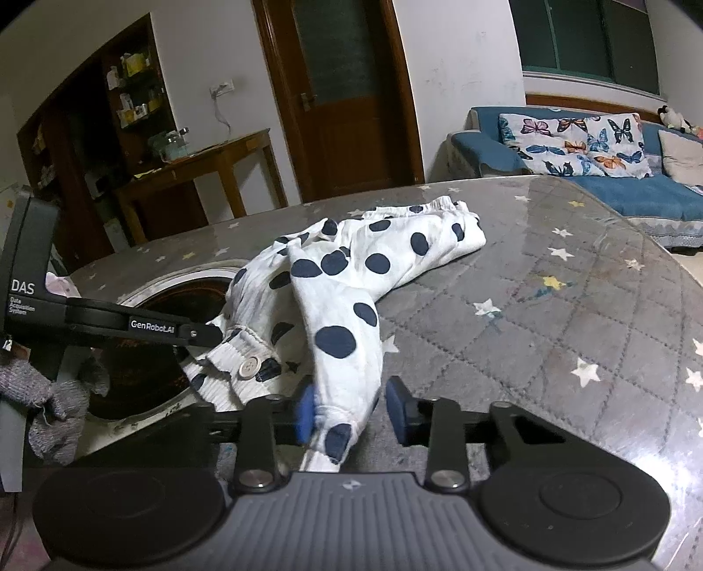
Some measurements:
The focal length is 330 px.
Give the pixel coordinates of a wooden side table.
(196, 171)
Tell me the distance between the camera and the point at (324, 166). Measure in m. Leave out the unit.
2.27
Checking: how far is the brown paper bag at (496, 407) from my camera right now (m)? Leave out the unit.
no brown paper bag in this image
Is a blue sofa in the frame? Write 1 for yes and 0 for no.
1
